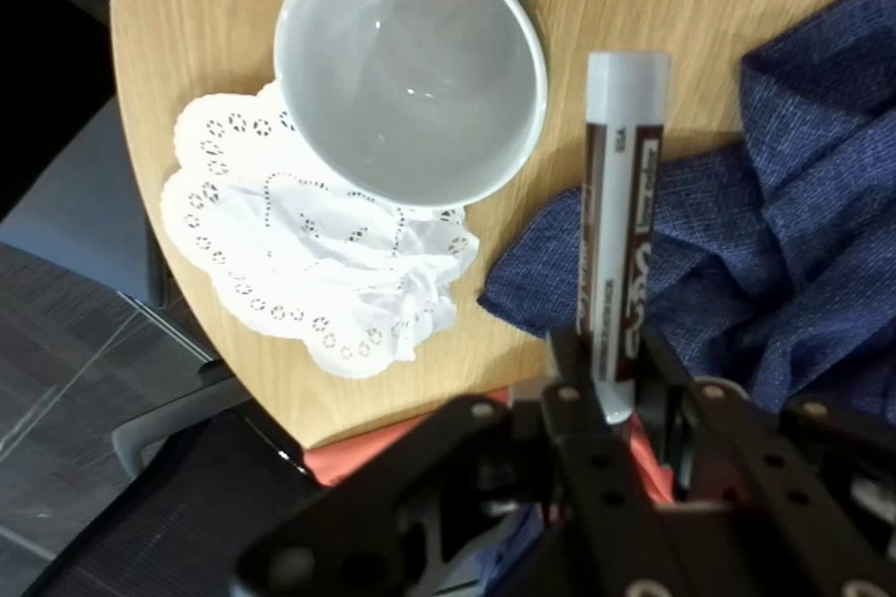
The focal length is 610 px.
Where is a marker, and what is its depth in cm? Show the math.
Position in the image: (611, 206)
Endpoints: (580, 236), (650, 239)
Apparent size = √((650 − 580)² + (239 − 236)²) = 70 px
Actual size ≈ 1.6 cm
Distance from the camera = focal length × actual size ÷ apparent size = 610 × 1.6 ÷ 70 = 13.9 cm
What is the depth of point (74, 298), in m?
1.726
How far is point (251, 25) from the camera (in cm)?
34.4
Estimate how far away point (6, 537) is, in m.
2.793
